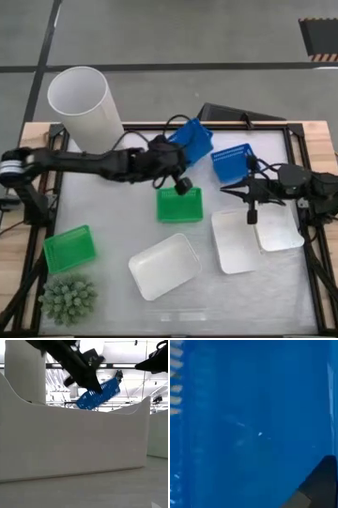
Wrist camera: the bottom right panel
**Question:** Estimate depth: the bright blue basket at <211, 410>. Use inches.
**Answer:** 7.0 in

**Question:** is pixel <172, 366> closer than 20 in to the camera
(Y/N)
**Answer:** Y

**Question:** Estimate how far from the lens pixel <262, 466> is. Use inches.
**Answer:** 6.3 in

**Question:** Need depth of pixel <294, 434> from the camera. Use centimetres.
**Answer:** 15.3 cm

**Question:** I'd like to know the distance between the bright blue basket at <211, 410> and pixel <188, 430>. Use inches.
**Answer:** 0.8 in

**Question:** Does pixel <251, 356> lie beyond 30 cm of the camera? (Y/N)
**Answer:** N

